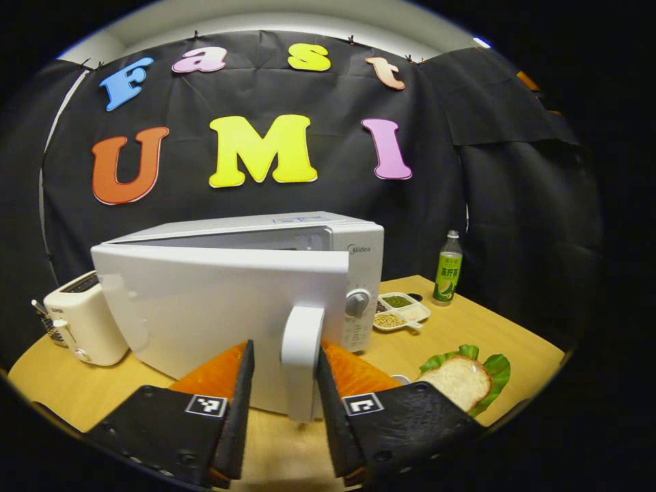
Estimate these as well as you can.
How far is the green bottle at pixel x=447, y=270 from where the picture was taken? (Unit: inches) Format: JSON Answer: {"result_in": 19.1}
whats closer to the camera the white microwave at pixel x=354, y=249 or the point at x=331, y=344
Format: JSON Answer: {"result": "point at x=331, y=344"}
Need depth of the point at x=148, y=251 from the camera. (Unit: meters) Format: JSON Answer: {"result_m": 0.147}
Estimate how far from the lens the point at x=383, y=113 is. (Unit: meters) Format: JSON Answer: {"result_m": 0.735}
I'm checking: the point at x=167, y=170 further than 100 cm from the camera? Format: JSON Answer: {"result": false}
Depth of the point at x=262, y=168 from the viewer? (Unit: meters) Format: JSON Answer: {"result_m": 0.654}
